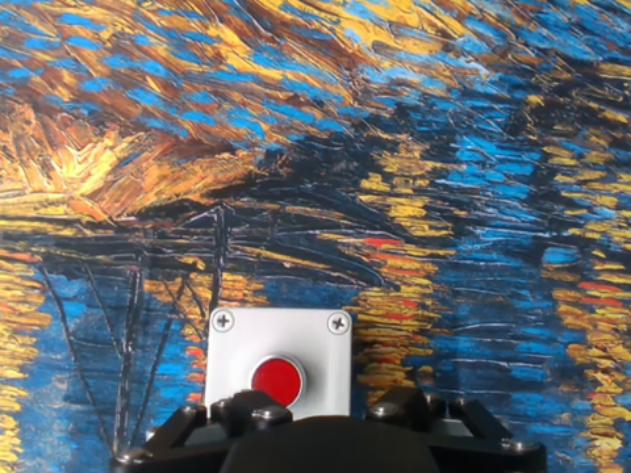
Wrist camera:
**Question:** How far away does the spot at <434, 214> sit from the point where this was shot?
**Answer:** 36.8 cm

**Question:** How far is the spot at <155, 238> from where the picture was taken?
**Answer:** 37.1 cm

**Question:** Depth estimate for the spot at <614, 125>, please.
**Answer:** 37.2 cm

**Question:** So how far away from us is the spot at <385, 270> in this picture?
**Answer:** 36.5 cm

